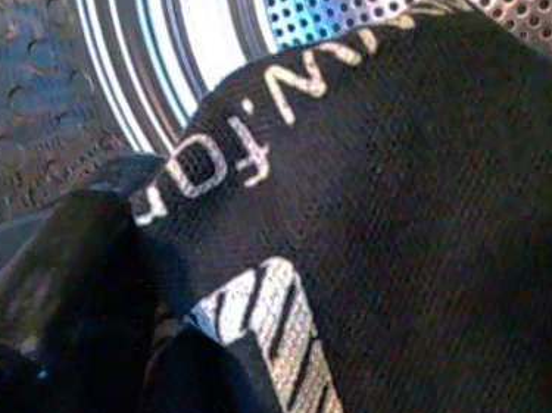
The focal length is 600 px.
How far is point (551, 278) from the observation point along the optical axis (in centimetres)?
7.1

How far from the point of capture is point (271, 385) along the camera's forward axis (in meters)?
0.068

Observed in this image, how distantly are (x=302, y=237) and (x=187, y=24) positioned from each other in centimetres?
47.3

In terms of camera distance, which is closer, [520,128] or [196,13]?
[520,128]

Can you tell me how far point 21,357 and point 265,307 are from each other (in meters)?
0.025

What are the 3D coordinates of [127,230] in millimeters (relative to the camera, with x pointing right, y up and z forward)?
(-18, -3, 73)

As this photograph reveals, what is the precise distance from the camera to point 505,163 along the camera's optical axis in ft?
0.229

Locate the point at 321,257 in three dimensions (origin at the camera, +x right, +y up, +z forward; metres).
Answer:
(0.005, -0.006, 0.065)

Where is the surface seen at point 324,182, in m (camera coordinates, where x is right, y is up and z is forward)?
(0.005, 0.003, 0.065)

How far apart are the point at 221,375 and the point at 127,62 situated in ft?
1.508

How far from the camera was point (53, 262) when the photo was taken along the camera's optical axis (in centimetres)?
6.6

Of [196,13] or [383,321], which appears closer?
[383,321]

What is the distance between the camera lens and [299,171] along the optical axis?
0.067m

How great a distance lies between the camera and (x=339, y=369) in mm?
67

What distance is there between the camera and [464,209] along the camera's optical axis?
0.223 feet

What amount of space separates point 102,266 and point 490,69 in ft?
0.170

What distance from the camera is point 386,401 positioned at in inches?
2.66

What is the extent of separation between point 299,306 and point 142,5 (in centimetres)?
47.1

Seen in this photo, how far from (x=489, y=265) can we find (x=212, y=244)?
3.2 centimetres

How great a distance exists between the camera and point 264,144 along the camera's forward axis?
69mm

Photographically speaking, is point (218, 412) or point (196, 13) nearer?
point (218, 412)
